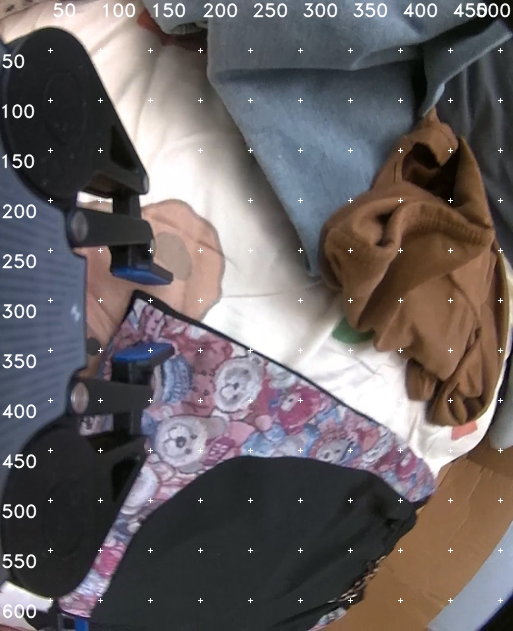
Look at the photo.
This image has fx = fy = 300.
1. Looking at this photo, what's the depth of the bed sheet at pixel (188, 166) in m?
roughly 0.172 metres
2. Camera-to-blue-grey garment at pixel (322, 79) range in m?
roughly 0.125 metres
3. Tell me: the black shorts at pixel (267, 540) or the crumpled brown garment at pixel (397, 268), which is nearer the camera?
the crumpled brown garment
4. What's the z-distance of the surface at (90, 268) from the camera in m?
roughly 0.155 metres
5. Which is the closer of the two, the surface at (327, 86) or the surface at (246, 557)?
the surface at (327, 86)
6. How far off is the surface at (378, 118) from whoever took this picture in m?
roughly 0.135 metres
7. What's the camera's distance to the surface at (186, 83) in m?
roughly 0.161 metres
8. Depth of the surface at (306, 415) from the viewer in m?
roughly 0.200 metres
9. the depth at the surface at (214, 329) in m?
roughly 0.175 metres
